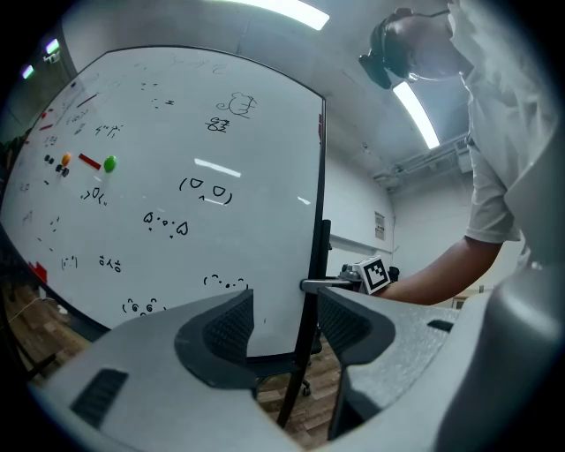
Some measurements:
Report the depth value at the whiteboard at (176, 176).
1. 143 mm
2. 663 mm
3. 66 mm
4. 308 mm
1
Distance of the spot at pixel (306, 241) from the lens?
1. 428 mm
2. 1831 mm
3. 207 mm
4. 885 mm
3
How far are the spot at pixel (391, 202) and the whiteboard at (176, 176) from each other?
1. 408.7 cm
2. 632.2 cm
1
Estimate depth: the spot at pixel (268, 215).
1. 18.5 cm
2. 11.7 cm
1
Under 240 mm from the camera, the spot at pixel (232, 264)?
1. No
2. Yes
2
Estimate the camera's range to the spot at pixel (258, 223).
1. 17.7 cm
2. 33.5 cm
1
